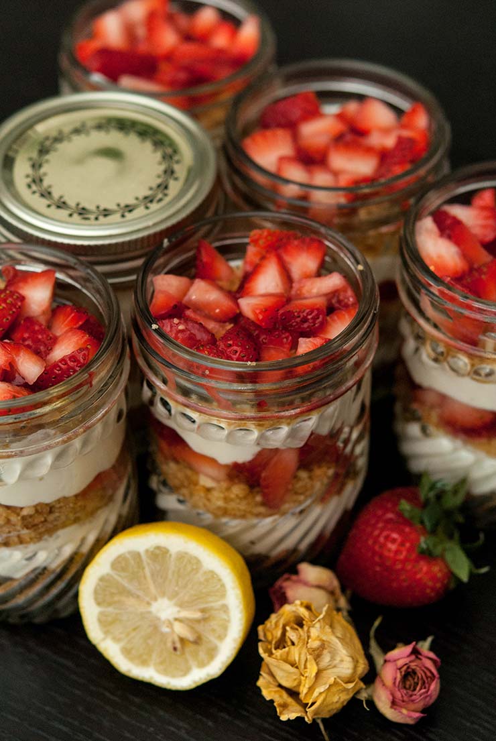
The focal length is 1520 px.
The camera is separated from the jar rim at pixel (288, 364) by 0.466 metres.
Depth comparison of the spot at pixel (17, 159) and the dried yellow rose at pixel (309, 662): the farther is the spot at pixel (17, 159).
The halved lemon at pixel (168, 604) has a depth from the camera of 0.490 metres.
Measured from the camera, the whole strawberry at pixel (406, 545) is 0.512 metres away.
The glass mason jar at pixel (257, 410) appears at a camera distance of 0.473 metres.
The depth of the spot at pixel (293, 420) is 0.479 metres.
